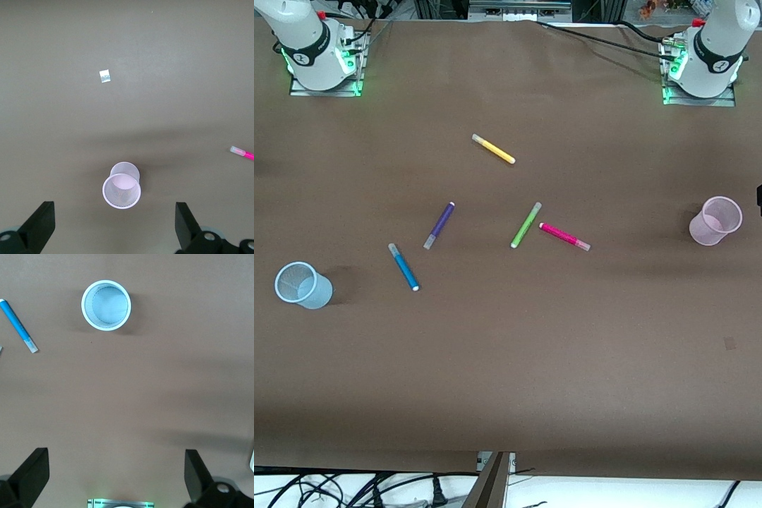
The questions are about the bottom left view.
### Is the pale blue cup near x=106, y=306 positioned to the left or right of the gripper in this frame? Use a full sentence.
To bring the tool in line with the pale blue cup near x=106, y=306, nudge it left.

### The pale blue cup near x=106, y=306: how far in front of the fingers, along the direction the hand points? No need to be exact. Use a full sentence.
Depth-wise, along the approach, the pale blue cup near x=106, y=306 lies in front of the fingers by 37 centimeters.

